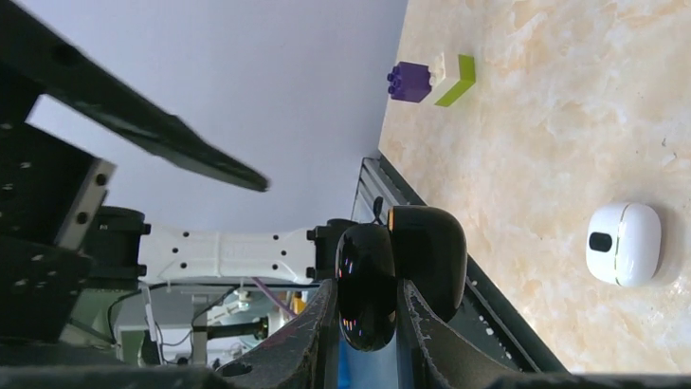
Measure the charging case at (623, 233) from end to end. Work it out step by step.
Real size: about 5.1 cm
Edge pixels: (620, 285), (626, 202)
Size in pixels = sqrt((626 - 620)^2 + (285 - 202)^2) = 83 px
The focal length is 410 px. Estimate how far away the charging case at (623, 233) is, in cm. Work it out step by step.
Distance from the camera = focal length * real size / size in pixels = 410 * 5.1 / 83 = 25.2 cm
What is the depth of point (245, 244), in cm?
48.3
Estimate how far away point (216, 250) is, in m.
0.47
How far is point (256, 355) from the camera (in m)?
0.08
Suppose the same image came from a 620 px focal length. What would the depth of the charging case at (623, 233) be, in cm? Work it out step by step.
Distance from the camera = focal length * real size / size in pixels = 620 * 5.1 / 83 = 38.1 cm
